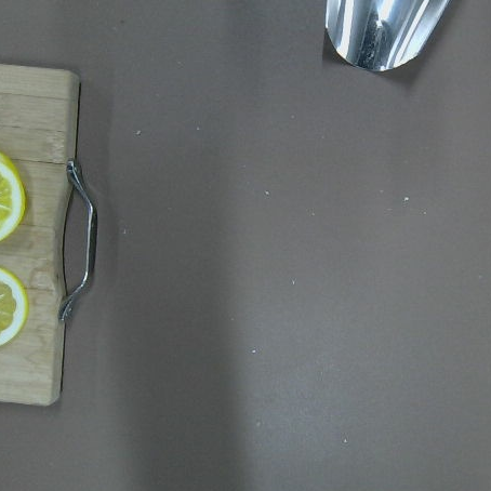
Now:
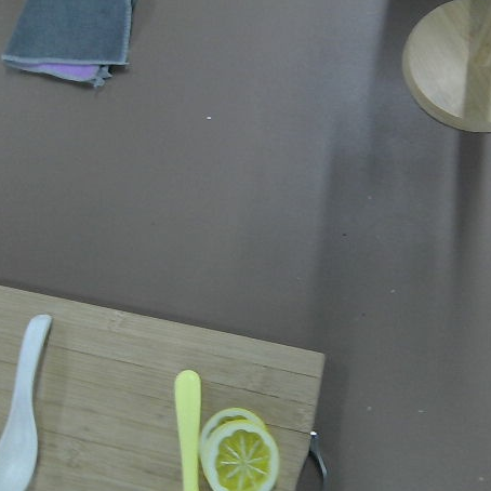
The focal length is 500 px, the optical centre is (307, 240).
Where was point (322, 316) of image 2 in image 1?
[70, 29]
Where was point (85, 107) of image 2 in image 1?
out of view
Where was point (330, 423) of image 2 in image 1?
[95, 154]
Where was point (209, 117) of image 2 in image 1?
out of view
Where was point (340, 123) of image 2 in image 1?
out of view
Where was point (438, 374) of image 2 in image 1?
[215, 85]
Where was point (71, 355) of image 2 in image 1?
out of view
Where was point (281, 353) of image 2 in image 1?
[16, 75]
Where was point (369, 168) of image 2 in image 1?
out of view
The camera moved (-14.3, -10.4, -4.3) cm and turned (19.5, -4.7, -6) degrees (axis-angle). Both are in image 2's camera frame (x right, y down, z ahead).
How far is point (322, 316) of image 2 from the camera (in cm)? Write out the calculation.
Match in image 1: (70, 29)
Lens distortion: small
Corrected for the turn = (70, 29) rotated by (-19.5, 4.7, 6) degrees = (148, 195)
Shift in x = 148 − 322 = -174 px
Pixels from centre = 148 − 307 = -159 px
Depth = (focal length × move right − pixels from centre × move ahead) / shift = (500 × (-14.3) − (-159) × (-4.3)) / (-174) = (-7150 − 683.7) / (-174) = -7833.7 / (-174) = 45.0 cm
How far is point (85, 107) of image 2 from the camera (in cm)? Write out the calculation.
Match in image 1: out of view, so can't triangulate
Depth by eye ≈ 52.0 cm
